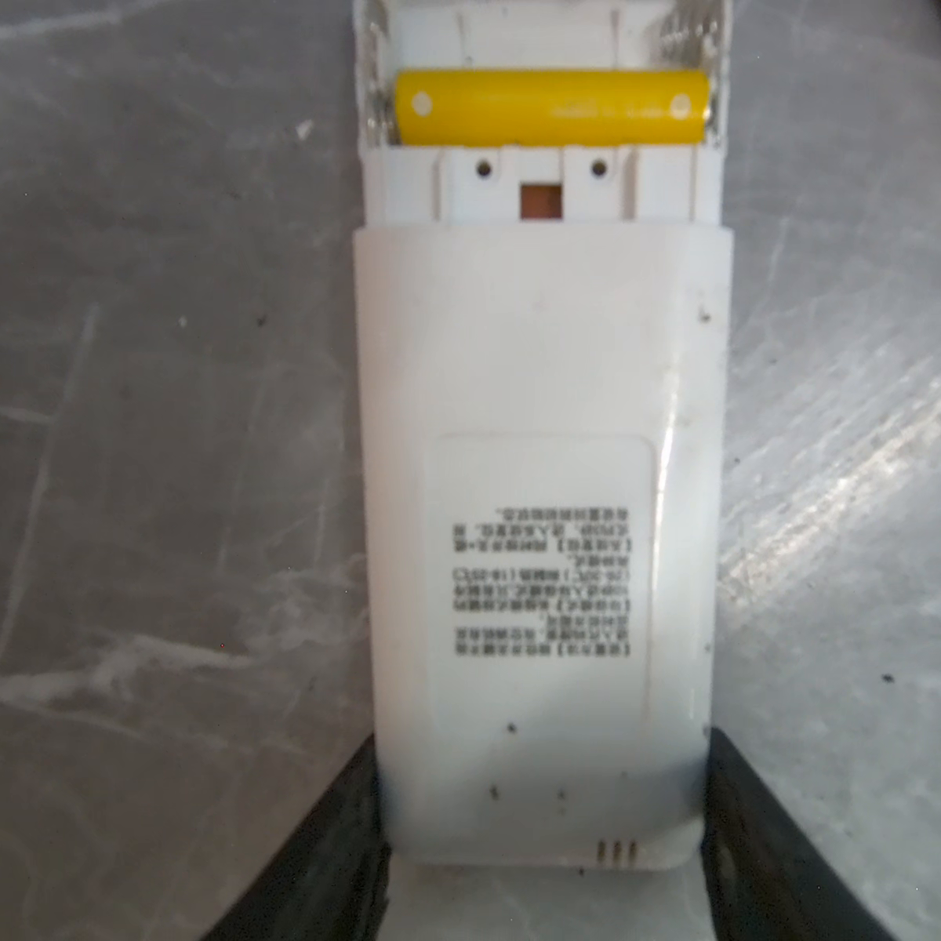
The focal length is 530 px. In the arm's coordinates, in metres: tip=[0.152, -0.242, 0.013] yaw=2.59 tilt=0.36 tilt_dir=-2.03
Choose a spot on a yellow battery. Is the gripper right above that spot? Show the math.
Yellow battery: pixel (457, 106)
Where the gripper would land: (540, 766)
Gap right in the image ~ -0.011 m
Gap up in the image ~ 0.098 m
Image right, in the arm's axes = (cos(yaw), sin(yaw)) = (cos(2.59), sin(2.59)) = (-0.852, 0.524)
Image up, in the arm's axes = (-sin(yaw), cos(yaw)) = (-0.524, -0.852)
Move = gap right * image right + gap up * image up = -0.011 * (-0.852, 0.524) + 0.098 * (-0.524, -0.852) = (-0.042, -0.089) m
Target = tip + move = (0.152, -0.242) + (-0.042, -0.089) = (0.110, -0.331) m
Distance to move = sqrt((-0.042)**2 + (-0.089)**2) = 0.098 m
Lined up (within 0.02 m)? 0.098 >= 0.02, so no
